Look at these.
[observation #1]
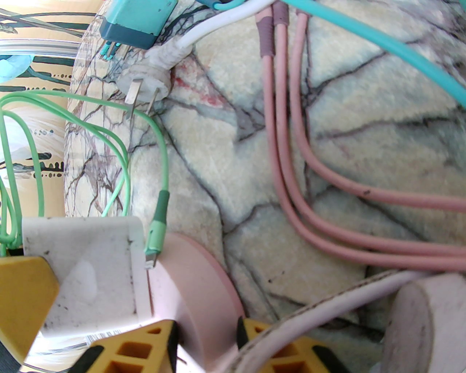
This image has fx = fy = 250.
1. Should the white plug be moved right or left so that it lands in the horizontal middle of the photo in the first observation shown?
right
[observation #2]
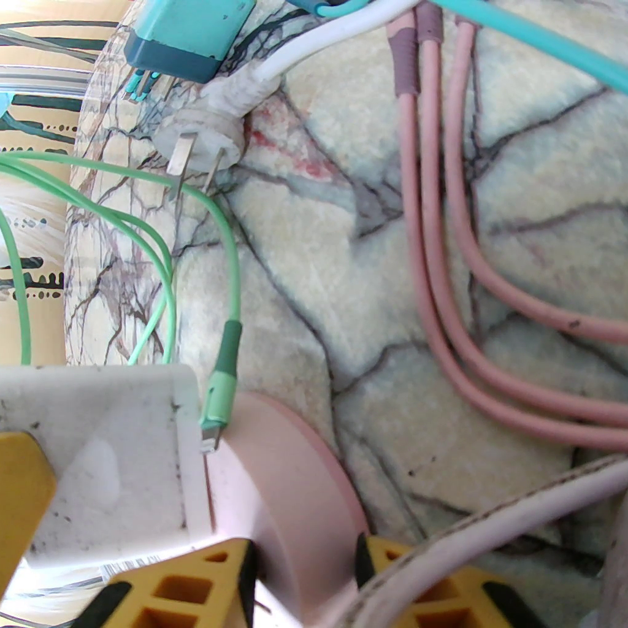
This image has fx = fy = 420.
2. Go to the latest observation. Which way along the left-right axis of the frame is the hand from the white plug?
right
